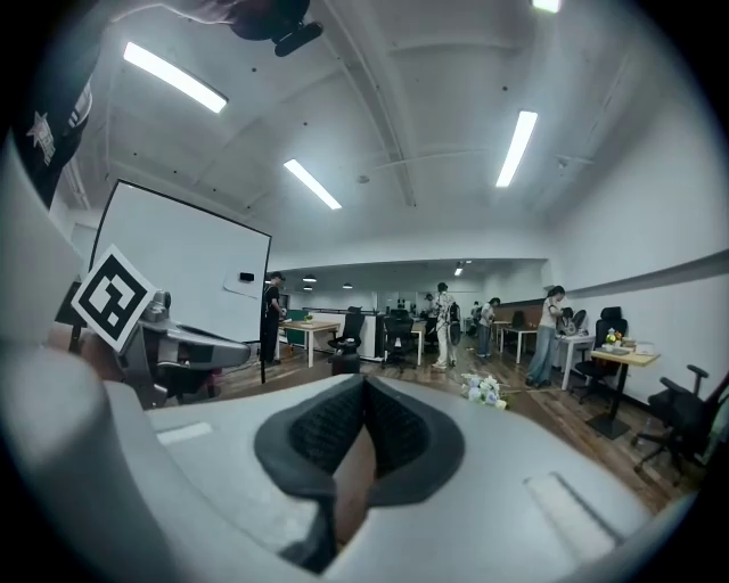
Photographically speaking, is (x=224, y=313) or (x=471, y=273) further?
(x=471, y=273)

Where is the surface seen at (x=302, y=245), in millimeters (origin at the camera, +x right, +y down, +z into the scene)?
(-1704, -1244, 4322)

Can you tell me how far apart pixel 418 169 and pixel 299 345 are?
14.755 ft

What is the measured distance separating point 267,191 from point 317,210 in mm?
1267

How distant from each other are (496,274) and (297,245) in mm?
6147

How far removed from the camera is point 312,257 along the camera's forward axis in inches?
164.14

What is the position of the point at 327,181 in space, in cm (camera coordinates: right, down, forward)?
(-76.1, -215.8, 296.8)

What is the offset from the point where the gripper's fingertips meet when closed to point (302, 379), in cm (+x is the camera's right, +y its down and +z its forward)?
(-32.0, 39.6, 68.5)

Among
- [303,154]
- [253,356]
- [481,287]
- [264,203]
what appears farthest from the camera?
[481,287]

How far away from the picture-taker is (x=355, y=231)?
12.421 ft

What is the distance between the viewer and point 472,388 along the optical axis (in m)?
0.597

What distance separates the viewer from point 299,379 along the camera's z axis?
790mm

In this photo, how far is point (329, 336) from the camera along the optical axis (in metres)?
3.631

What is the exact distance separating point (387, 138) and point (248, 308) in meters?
2.604

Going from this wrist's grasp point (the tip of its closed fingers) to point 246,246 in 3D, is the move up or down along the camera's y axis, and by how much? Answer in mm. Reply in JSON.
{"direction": "up", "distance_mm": 395}

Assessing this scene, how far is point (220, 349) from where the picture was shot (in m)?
0.141

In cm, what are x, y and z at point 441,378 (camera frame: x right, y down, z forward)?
(121.0, 140.1, 247.5)

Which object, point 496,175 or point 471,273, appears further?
point 471,273

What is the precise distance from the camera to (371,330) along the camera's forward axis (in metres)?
3.403

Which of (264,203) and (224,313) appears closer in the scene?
(224,313)

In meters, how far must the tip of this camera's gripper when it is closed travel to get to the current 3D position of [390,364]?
3.386

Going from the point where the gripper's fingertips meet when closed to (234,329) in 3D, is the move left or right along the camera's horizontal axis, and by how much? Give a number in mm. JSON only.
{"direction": "left", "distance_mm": 931}

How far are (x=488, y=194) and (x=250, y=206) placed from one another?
551.9 cm

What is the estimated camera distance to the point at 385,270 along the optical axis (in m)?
5.481

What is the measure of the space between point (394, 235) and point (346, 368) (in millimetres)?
3206

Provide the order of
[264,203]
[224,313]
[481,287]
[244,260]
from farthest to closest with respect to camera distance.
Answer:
[481,287] → [264,203] → [244,260] → [224,313]

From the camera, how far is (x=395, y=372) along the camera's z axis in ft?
9.050
